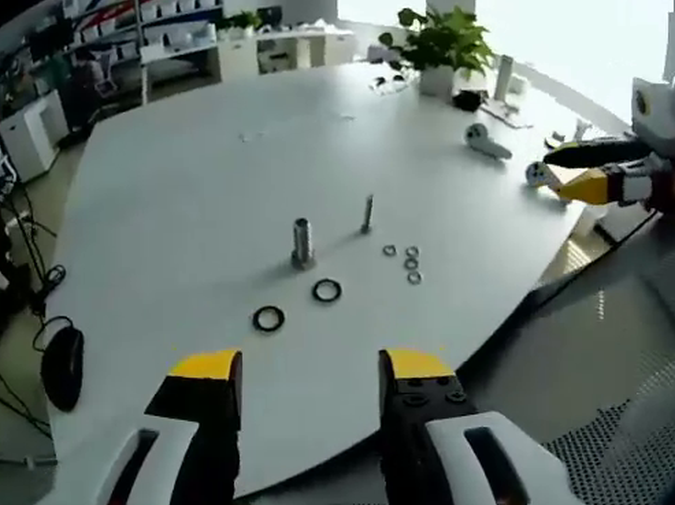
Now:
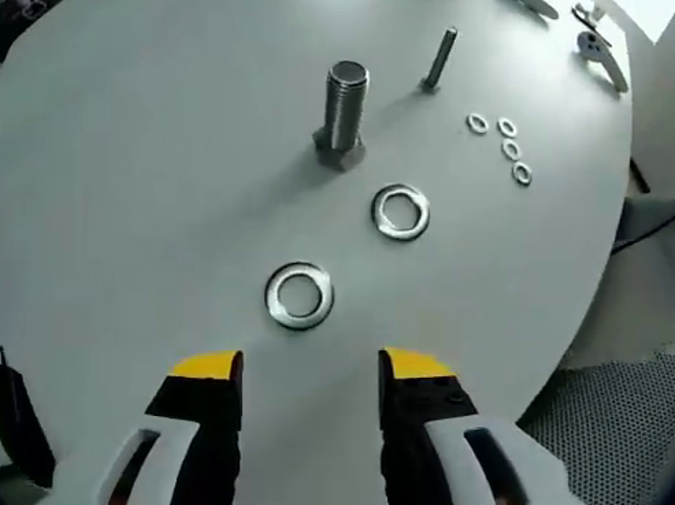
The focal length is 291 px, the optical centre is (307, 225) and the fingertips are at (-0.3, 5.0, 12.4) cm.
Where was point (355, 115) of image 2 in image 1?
[306, 244]
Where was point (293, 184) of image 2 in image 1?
[276, 273]
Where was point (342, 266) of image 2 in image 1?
[293, 310]
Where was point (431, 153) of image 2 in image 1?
[355, 265]
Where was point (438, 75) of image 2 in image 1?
[368, 222]
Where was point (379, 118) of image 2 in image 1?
[329, 246]
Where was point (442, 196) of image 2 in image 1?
[356, 285]
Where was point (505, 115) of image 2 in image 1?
[415, 243]
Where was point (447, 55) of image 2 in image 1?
[370, 211]
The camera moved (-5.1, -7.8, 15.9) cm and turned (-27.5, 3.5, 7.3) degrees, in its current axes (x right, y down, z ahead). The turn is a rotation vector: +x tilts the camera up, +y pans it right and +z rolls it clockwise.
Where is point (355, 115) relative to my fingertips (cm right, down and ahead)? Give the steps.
Match in image 1: (306, 244)
Lens distortion: small
Without the rotation = (306, 244) rotated by (27.5, -3.5, -7.3) degrees = (280, 98)
Parallax in x = 280 - 355 = -75 px
Pixels from centre = 280 - 307 = -27 px
Depth = (focal length · move right - pixels from centre · move ahead) / parallax = (291 · (-5.1) - (-27) · 15.9) / (-75) = (-1484.1 - (-429.3)) / (-75) = -1054.8 / (-75) = 14.1 cm
Right of the camera ≈ 2.5 cm
Down from the camera ≈ -5.6 cm
From the fingertips = (right, down, depth) - fingertips = (2.5, -5.6, 14.1) - (-0.3, 5.0, 12.4) = (2.8, -10.6, 1.7) cm
If I closed now, would that point be between the fingertips? no
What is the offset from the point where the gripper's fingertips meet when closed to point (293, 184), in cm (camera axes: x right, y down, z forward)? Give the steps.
Match in image 1: (276, 273)
Lens distortion: small
Without the rotation = (276, 273) rotated by (27.5, -3.5, -7.3) degrees = (254, 135)
Parallax in y = 135 - 184 = -49 px
Pixels from centre = 135 - 225 = -90 px
Depth = (focal length · move down - pixels from centre · move ahead) / parallax = (291 · (-7.8) - (-90) · 15.9) / (-49) = (-2269.8 - (-1431)) / (-49) = -838.8 / (-49) = 17.1 cm
Right of the camera = (x - centre x) · depth / focal length = (293 - 307) · 17.1 / 291 = -0.8 cm
Down from the camera = (y - centre y) · depth / focal length = (184 - 225) · 17.1 / 291 = -2.4 cm
From the fingertips = (right, down, depth) - fingertips = (-0.8, -2.4, 17.1) - (-0.3, 5.0, 12.4) = (-0.5, -7.4, 4.7) cm
If I closed now, would that point be between the fingertips? no
